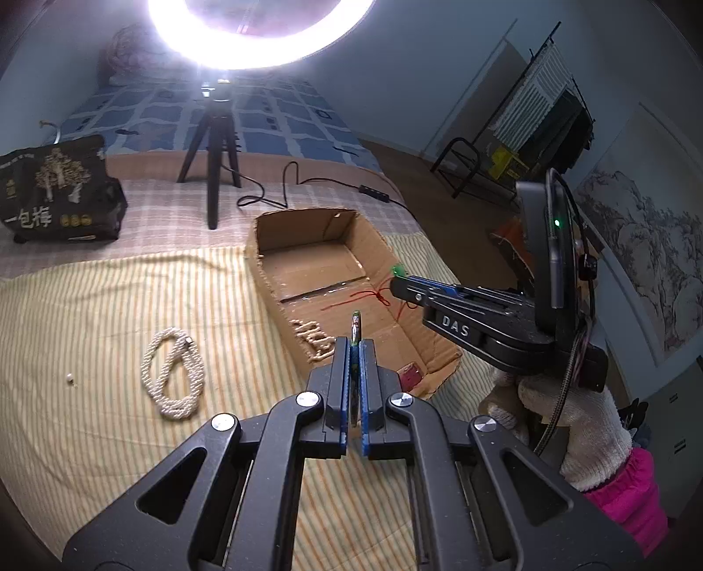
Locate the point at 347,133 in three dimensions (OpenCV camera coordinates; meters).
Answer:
(-0.017, -0.498, 0.847)

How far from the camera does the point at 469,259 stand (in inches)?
53.56

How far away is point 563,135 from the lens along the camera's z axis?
1443 millimetres

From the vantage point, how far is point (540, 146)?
167.4cm

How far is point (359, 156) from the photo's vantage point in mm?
734

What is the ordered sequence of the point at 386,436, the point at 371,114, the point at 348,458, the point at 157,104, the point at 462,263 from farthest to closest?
the point at 371,114, the point at 462,263, the point at 157,104, the point at 348,458, the point at 386,436

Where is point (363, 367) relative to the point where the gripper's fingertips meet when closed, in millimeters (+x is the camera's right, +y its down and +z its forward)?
(4, -1, -32)

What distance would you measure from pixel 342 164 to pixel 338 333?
45.0 centimetres

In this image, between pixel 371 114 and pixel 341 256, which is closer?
pixel 341 256

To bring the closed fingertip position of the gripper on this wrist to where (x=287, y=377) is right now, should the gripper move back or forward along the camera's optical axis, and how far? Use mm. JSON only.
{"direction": "forward", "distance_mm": 132}

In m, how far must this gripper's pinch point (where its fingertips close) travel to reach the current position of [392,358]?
0.214

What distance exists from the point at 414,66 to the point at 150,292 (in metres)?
1.940

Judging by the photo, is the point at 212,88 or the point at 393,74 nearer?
the point at 212,88

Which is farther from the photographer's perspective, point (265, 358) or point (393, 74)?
point (393, 74)

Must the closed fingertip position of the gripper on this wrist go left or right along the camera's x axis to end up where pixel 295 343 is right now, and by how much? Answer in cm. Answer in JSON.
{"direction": "left", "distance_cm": 5.1}

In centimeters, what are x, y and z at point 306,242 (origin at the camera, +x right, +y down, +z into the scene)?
(-6.6, -5.0, 38.5)

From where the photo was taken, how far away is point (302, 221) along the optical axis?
1.152 feet

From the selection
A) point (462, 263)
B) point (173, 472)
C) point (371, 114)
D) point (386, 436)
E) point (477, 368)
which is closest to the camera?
point (173, 472)

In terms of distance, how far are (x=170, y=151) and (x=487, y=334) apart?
0.570 meters

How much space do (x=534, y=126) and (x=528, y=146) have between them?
22.0cm

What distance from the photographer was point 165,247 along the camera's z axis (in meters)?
0.286

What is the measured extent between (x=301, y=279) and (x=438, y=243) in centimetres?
111.8

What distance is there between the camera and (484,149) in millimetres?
2134

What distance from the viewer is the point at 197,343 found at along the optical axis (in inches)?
9.54

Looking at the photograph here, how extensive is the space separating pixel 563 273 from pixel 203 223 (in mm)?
402

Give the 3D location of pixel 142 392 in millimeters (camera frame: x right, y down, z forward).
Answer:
(-199, 110, 183)

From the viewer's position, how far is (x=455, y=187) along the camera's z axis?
1906 mm
